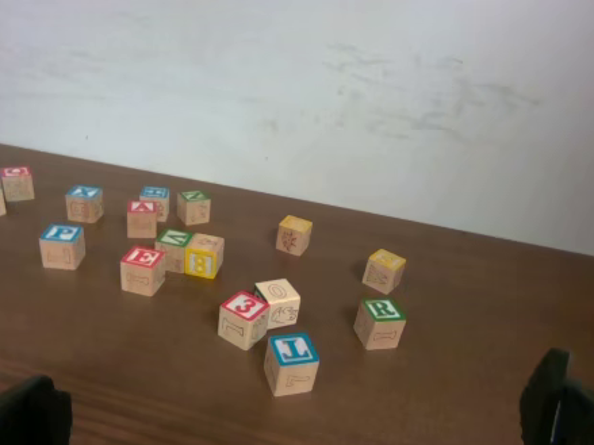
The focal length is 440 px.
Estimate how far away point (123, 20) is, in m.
0.552
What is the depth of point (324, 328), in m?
0.391
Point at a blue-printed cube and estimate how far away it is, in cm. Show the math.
Pixel: (64, 241)
Opposite edges: (62, 225), (62, 268)
Apparent span = 268 − 225 = 43 px
Real span ≈ 4.1 cm
Distance from the camera = focal length × real span / apparent span = 440 × 4.1 / 43 = 42.0 cm
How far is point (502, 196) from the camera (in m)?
0.590
